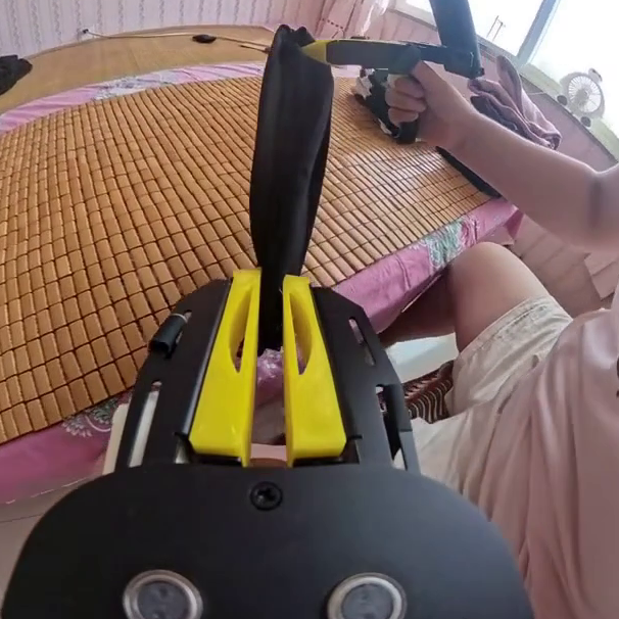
Prompt: Depth order question: does point (343, 360) come after point (230, 199) going away from the camera?
(a) No (b) Yes
Response: (a) No

Prompt: what's the real distance point (248, 98) to the bamboo mat near (89, 198)
(a) 33.3 centimetres (b) 51.9 centimetres (c) 125.5 centimetres (d) 80.7 centimetres
Response: (b) 51.9 centimetres

Prompt: How far from the camera would you say the bamboo mat near (89, 198) is?
(a) 67.3 centimetres (b) 35.4 centimetres (c) 18.6 centimetres
Response: (b) 35.4 centimetres

Prompt: Quick one: depth of point (64, 155)?
(a) 37.5 centimetres (b) 18.4 centimetres
Response: (a) 37.5 centimetres

Prompt: At what distance from the camera does point (89, 288) appear?
(a) 29.8 centimetres (b) 86.7 centimetres (c) 17.5 centimetres (d) 50.8 centimetres
Response: (a) 29.8 centimetres

